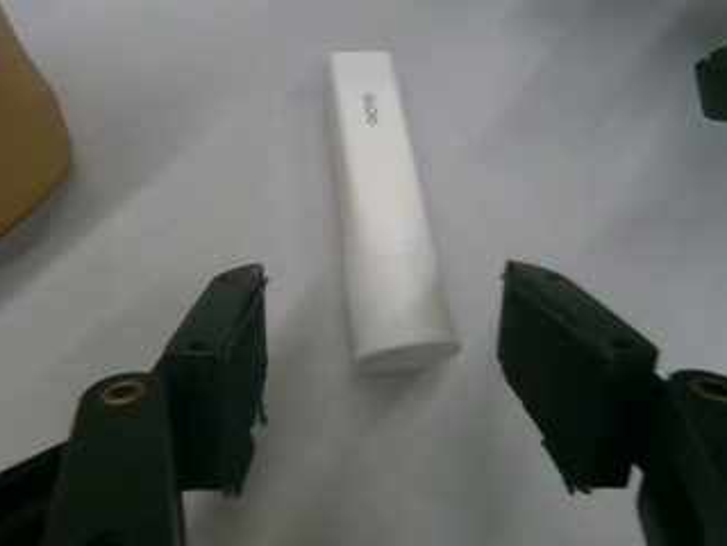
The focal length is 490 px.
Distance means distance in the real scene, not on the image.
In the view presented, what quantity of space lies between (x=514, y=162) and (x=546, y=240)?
0.091 feet

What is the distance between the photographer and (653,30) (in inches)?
7.62

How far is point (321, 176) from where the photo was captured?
14.6cm

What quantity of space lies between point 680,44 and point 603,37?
1.20 inches

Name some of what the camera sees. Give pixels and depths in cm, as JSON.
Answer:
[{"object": "tube", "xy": [385, 228], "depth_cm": 11.8}]

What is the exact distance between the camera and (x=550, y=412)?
0.273ft

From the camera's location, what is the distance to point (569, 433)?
79 mm

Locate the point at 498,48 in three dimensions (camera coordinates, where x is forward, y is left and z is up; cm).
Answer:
(17.8, -4.8, 8.0)

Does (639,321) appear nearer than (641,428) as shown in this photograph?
No

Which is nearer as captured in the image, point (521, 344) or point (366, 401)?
point (521, 344)

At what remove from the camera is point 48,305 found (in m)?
0.119

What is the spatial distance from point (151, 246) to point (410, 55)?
0.354ft

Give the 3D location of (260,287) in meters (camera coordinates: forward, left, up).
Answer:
(0.091, 0.019, -0.003)

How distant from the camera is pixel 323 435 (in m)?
0.118

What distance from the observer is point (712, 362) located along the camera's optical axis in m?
0.141

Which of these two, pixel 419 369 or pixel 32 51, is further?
pixel 32 51

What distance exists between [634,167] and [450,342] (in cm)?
10.0

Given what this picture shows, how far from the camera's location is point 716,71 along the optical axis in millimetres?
112
